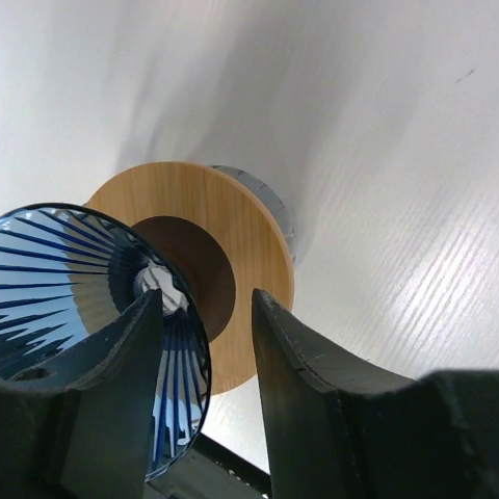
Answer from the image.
Operator: What is the depth gap between the gripper fingertips and the cone at x=28, y=282, along the approach direction only? Tell me briefly.
Robot: Roughly 0.010 m.
Operator: Is the cone at x=28, y=282 leftward or rightward of the gripper? Tell me briefly.
Robot: Hmm, left.
